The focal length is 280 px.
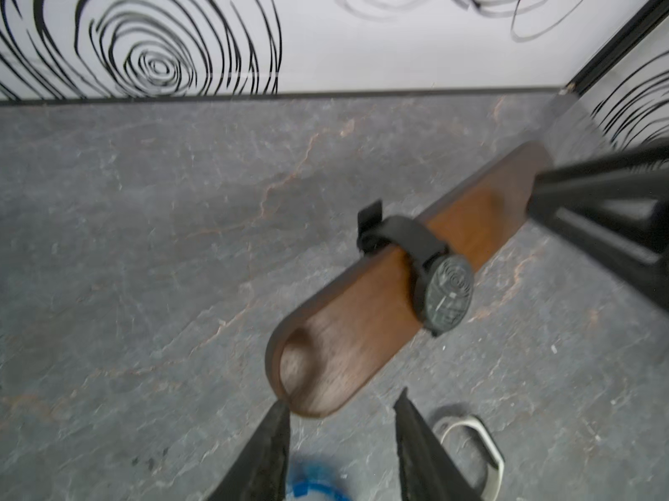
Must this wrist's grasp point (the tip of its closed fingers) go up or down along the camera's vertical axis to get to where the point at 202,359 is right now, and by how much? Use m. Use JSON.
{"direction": "down", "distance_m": 0.040}

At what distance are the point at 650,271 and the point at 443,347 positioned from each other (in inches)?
7.72

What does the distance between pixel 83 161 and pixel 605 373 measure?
2.066 ft

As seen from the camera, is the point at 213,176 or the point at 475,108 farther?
the point at 475,108

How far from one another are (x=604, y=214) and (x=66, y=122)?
488 mm

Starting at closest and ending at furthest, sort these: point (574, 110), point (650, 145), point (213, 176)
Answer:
1. point (650, 145)
2. point (213, 176)
3. point (574, 110)

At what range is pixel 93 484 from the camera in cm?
20.9

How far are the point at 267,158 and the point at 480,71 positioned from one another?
1.355 ft

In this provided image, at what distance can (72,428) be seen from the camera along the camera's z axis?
0.716ft

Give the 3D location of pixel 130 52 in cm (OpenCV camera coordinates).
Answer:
(-23.2, -21.2, 32.8)

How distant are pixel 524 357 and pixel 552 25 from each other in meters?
0.498

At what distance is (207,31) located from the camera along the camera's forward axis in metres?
0.333

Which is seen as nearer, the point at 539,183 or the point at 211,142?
the point at 539,183

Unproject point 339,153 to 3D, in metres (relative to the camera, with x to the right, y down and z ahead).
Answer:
(0.007, -0.121, 0.372)

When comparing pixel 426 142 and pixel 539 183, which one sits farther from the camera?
pixel 426 142

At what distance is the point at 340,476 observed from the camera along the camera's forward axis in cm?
23.9

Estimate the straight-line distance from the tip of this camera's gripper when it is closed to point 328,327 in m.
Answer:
0.038

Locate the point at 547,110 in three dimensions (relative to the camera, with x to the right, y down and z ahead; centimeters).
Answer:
(39.1, -24.0, 50.6)

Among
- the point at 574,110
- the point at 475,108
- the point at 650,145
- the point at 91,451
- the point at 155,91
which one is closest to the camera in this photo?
the point at 650,145

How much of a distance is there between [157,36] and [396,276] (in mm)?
376

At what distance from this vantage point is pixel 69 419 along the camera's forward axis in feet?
0.721

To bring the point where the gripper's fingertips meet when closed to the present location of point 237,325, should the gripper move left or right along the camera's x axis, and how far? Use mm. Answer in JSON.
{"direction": "left", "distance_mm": 94}

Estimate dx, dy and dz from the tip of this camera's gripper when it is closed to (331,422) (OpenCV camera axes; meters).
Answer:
(-0.005, 0.095, 0.158)

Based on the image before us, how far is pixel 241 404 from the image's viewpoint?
245 millimetres

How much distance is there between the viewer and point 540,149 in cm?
20.9

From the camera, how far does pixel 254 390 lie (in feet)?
0.822

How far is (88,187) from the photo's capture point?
0.956 ft
